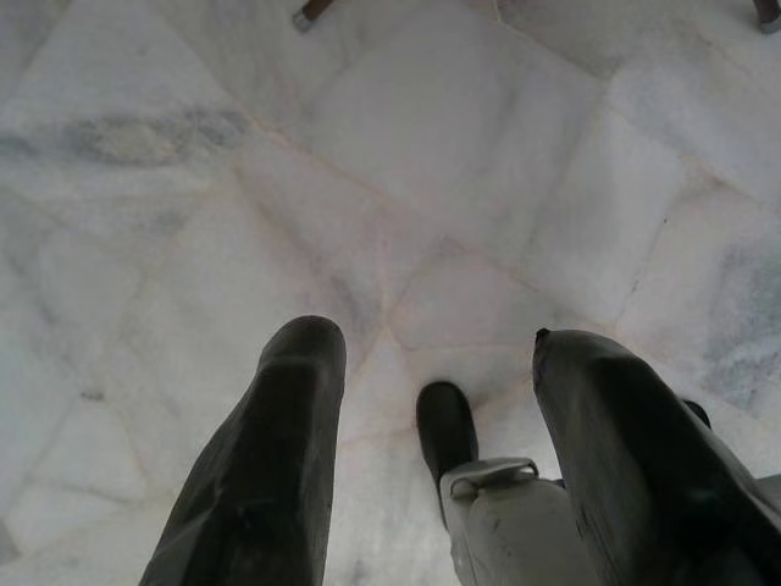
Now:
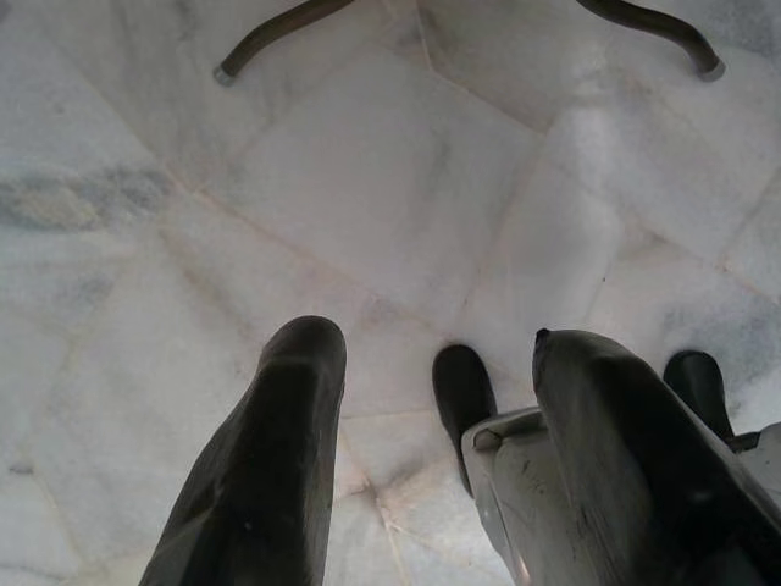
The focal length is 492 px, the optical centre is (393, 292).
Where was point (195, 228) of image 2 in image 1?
[269, 165]
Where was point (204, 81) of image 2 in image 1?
[281, 26]
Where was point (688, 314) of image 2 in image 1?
[748, 256]
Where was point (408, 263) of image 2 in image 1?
[475, 201]
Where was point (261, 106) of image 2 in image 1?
[336, 52]
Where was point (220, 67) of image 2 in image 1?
[299, 12]
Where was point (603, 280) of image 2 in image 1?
[664, 221]
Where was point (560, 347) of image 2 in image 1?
on the gripper
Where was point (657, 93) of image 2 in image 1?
[717, 45]
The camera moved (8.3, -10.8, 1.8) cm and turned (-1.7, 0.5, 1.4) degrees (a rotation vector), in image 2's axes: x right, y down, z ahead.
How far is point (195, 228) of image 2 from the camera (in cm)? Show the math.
Same point in image 1: (269, 165)
Lens distortion: small
Without the rotation = (269, 165) rotated by (1.7, -0.5, -1.4) degrees = (260, 152)
Disparity in y = 152 - 228 = -76 px
Pixels from centre = 152 - 292 = -140 px
Depth = (focal length × move down - pixels from centre × move ahead) / disparity = (492 × (-10.8) - (-140) × 1.8) / (-76) = (-5313.6 - (-252)) / (-76) = -5061.6 / (-76) = 66.6 cm
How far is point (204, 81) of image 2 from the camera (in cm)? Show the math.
Same point in image 1: (281, 26)
Lens distortion: small
Without the rotation = (281, 26) rotated by (1.7, -0.5, -1.4) degrees = (268, 9)
Disparity in y = 9 - 81 = -72 px
Pixels from centre = 9 - 292 = -283 px
Depth = (focal length × move down - pixels from centre × move ahead) / disparity = (492 × (-10.8) - (-283) × 1.8) / (-72) = (-5313.6 - (-509.4)) / (-72) = -4804.2 / (-72) = 66.7 cm
